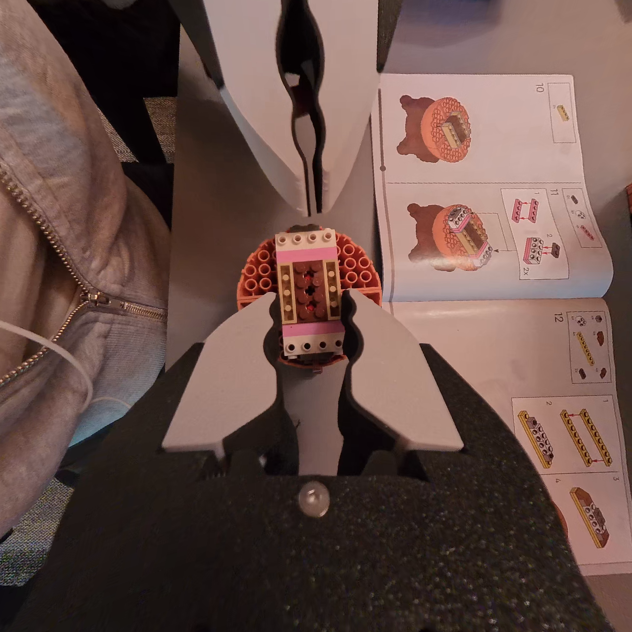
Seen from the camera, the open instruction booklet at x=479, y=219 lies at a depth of 21 cm.
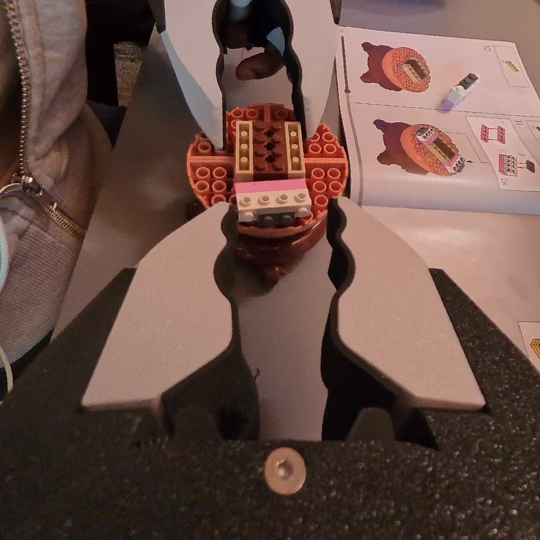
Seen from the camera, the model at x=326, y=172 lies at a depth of 17 cm.
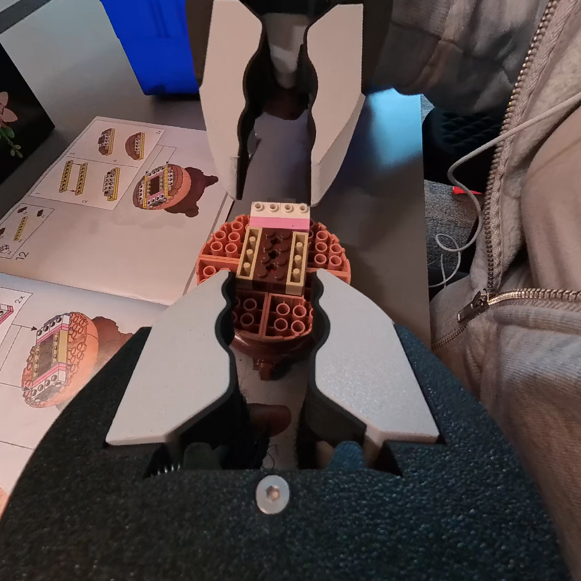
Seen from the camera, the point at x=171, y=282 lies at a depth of 21 cm.
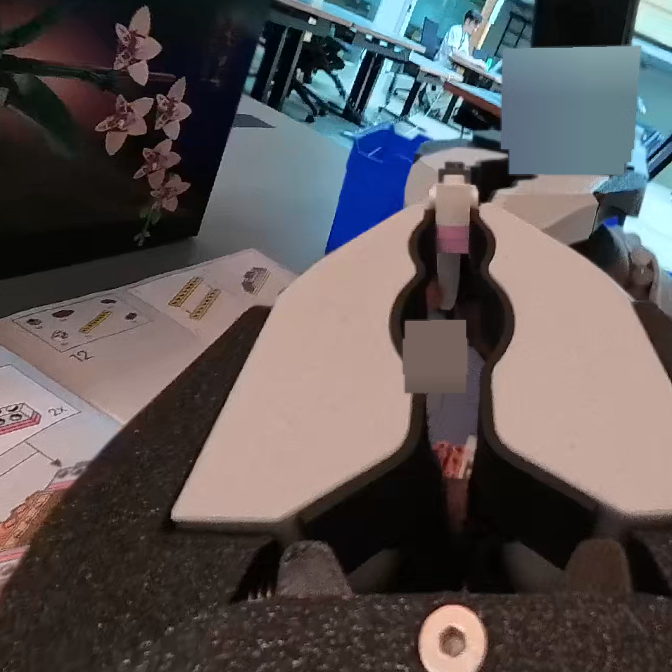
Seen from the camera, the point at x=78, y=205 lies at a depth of 33 cm.
